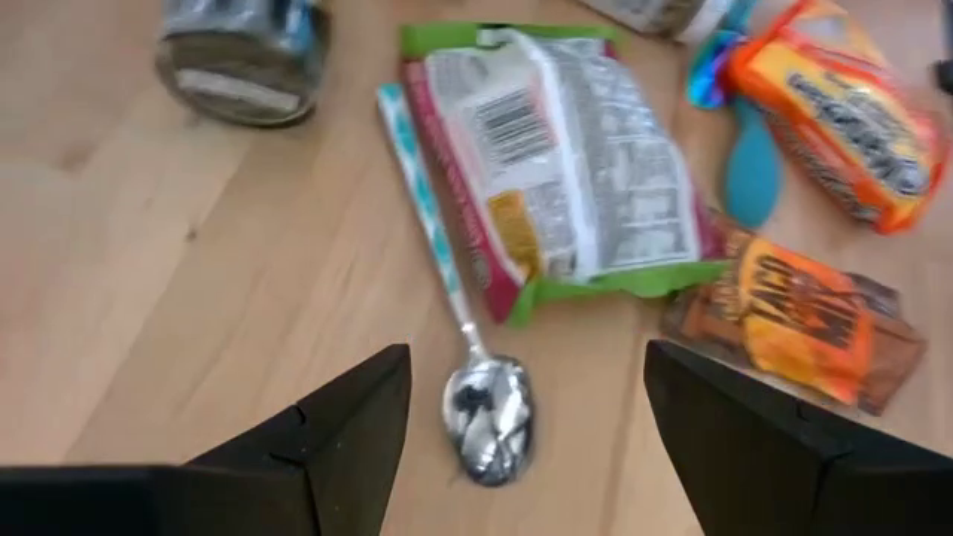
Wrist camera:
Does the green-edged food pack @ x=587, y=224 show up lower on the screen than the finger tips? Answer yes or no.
No
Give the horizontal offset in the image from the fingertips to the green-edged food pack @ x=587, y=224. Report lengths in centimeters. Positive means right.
3.2
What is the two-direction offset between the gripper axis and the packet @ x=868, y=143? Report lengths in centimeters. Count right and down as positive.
(20.3, -3.2)
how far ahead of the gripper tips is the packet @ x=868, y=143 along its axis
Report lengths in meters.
0.176
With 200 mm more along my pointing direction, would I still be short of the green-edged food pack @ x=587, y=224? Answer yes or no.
No
